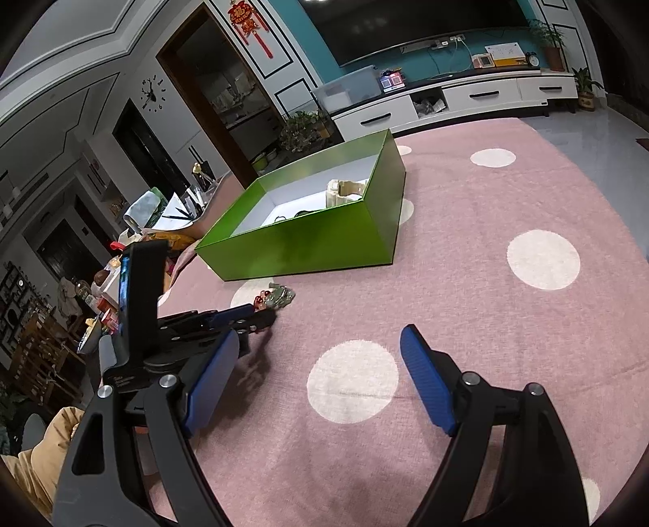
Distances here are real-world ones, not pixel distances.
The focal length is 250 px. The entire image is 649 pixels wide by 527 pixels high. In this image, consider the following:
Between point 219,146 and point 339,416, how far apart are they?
115.81 inches

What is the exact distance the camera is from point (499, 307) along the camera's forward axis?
14.7 centimetres

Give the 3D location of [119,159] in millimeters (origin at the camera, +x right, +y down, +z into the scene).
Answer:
(-3134, -1613, 2693)

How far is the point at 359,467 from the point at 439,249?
193 millimetres

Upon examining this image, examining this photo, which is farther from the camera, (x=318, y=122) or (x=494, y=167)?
(x=318, y=122)

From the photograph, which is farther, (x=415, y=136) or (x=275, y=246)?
(x=415, y=136)

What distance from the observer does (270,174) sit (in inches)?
17.59

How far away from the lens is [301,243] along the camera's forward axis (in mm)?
254

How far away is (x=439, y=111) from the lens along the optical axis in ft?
4.573

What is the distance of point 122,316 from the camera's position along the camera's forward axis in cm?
13.1

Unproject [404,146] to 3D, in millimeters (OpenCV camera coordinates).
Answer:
(163, -229, 431)

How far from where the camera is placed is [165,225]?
20.73 inches

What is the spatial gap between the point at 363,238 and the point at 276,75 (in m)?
2.234

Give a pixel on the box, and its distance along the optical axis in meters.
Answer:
[308,246], 0.254 meters

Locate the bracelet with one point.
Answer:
(276, 298)

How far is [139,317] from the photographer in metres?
0.133

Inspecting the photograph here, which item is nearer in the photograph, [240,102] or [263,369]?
[263,369]

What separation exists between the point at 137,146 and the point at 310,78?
3.134 metres

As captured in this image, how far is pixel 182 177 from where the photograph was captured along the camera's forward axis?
9.579 feet
